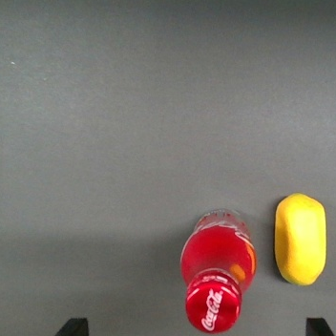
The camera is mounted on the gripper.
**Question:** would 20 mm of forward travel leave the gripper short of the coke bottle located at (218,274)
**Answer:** Yes

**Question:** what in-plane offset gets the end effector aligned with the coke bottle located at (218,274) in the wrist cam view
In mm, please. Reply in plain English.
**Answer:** Depth aside, aligning with the coke bottle located at (218,274) needs a move of 10 mm to the right and 11 mm up.

